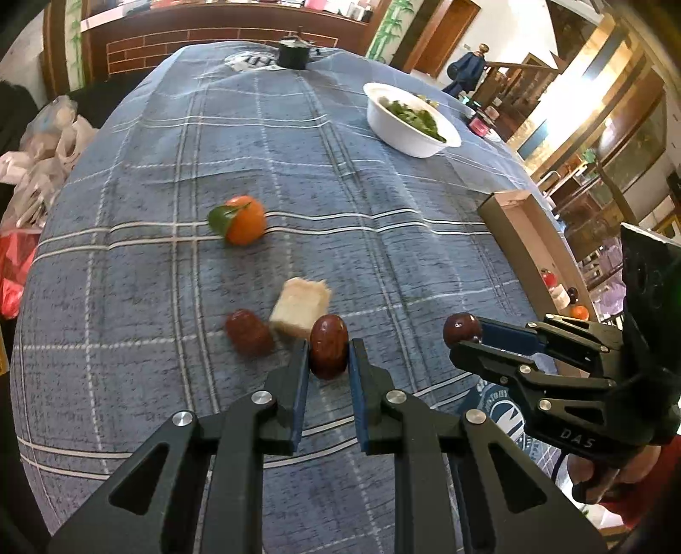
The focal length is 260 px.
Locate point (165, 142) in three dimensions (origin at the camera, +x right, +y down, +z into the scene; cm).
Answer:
(-16.1, -13.6, 19.7)

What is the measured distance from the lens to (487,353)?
0.409ft

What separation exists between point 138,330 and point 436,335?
8.56 inches

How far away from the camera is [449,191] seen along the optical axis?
0.308 meters

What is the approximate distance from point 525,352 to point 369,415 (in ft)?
0.451

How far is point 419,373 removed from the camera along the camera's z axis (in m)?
0.180

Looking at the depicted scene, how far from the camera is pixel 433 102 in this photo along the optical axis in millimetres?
480

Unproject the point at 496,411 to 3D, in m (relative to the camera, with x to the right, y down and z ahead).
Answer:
(0.157, 0.122, 0.184)

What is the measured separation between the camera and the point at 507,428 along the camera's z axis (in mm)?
179

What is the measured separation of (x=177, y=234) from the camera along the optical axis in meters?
0.167

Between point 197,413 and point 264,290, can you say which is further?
point 264,290

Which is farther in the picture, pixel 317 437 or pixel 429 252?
pixel 429 252

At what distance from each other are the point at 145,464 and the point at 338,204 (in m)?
0.225

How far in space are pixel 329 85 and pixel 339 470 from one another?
0.499m

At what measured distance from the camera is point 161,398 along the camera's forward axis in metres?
0.119

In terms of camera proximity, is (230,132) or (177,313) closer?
(177,313)

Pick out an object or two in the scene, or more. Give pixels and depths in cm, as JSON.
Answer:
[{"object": "red date", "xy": [327, 352], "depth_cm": 11.4}, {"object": "wrinkled date", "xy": [249, 333], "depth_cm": 14.4}]

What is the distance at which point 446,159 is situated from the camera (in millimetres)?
357
